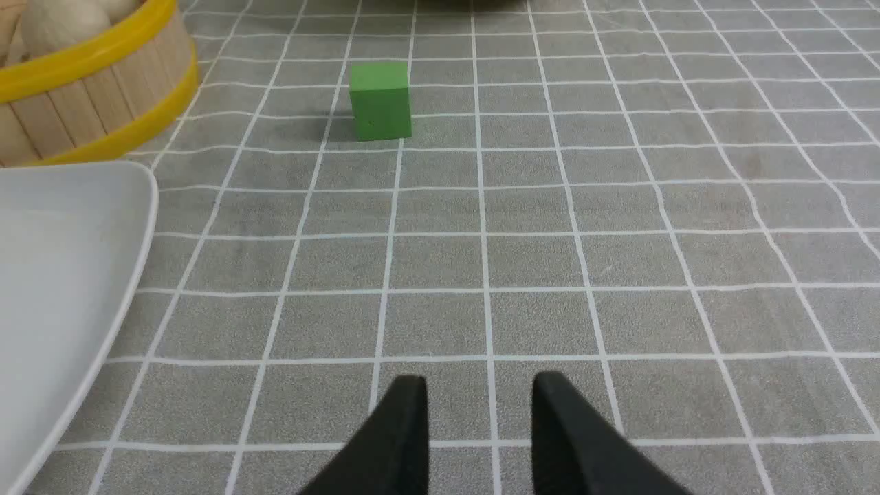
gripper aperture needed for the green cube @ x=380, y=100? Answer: 0.034m.
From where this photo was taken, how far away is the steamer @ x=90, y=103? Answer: 0.343m.
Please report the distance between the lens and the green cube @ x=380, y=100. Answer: 0.358m.
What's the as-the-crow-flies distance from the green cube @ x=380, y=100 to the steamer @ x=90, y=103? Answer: 0.158m.
